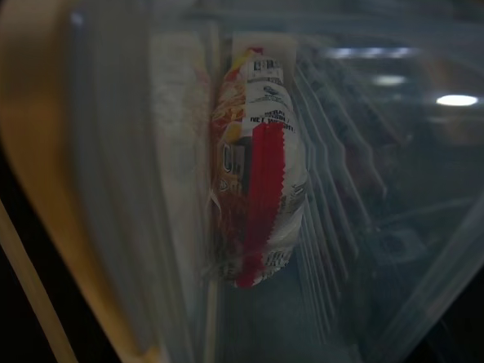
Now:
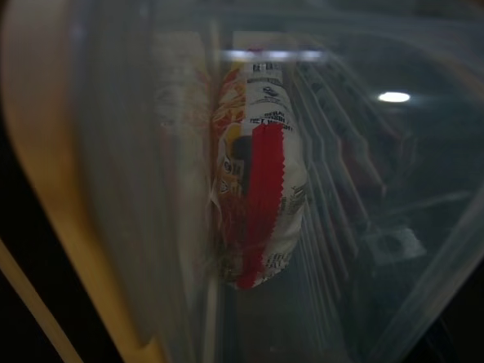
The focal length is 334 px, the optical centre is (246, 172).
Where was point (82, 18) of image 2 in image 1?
out of view
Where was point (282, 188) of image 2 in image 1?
moved
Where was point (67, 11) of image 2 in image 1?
out of view
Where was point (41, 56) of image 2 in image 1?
out of view
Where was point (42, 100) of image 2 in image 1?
out of view
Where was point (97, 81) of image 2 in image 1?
out of view
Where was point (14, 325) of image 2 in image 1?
on the gripper
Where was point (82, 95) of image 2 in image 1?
out of view
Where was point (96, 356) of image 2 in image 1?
on the gripper
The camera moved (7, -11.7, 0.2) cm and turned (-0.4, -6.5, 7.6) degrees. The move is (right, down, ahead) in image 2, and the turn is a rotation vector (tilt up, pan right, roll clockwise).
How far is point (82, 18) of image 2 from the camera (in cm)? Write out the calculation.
Match in image 1: out of view, so can't triangulate
Depth by eye ≈ 15.2 cm
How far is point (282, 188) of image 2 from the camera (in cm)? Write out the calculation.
Match in image 1: it moved, so can't triangulate
Depth by eye ≈ 11.2 cm
